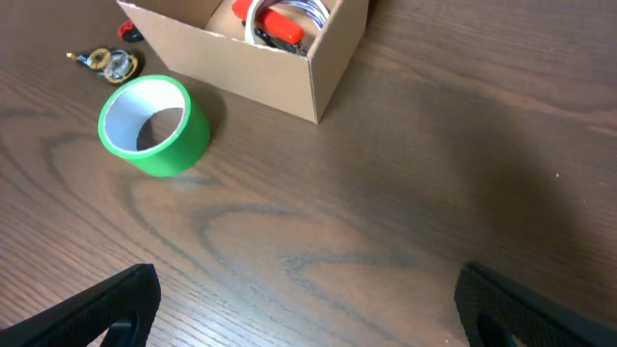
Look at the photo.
(1) Relative to the camera, what is the 3D location of the red box cutter? Give three values in inches along the axes x right, y down, z forward.
Solution: [-1.0, -5.9, 12.5]
(2) How is the green tape roll positioned relative to the camera? Give its x, y, z in inches, where the axes are x right, y down, z forward.
Solution: [-6.1, -3.2, 12.4]
